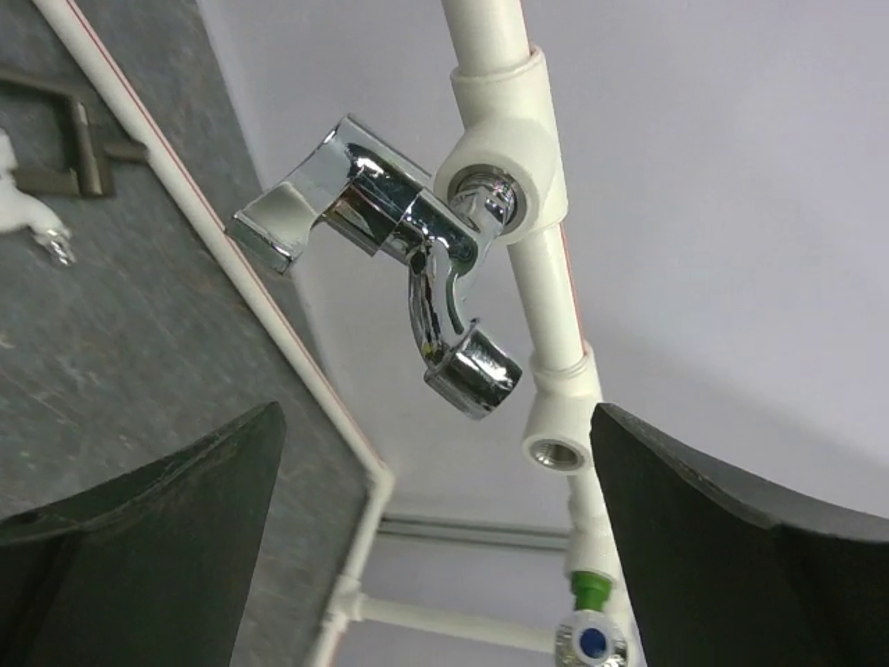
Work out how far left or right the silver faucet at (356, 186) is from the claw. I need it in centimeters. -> 2.0 cm to the left
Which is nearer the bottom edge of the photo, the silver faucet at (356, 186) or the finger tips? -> the finger tips
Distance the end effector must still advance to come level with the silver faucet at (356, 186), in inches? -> 1.6 in
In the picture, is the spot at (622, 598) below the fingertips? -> yes
